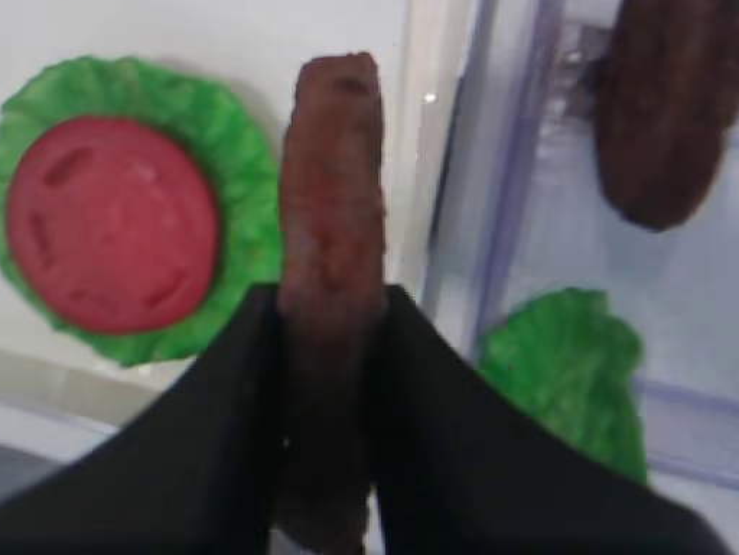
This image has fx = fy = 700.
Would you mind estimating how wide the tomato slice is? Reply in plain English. About 8.0 centimeters, judging by the image.
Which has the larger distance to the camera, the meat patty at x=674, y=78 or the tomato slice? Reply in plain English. The farther one is the tomato slice.
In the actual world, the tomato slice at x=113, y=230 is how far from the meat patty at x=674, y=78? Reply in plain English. It comes to 18.7 centimeters.
